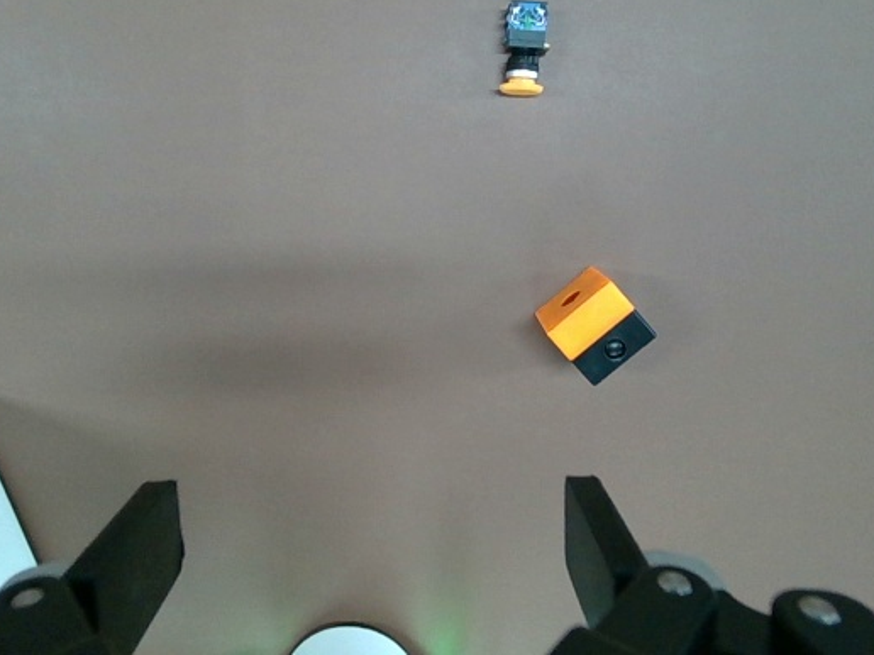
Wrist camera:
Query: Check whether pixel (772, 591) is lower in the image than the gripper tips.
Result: Yes.
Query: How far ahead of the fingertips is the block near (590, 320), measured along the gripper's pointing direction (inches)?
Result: Roughly 15.4 inches ahead of the tips.
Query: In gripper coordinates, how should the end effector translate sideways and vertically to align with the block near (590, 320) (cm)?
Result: Move 16.4 centimetres right and 4.5 centimetres down.
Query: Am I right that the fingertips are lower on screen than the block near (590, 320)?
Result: Yes.
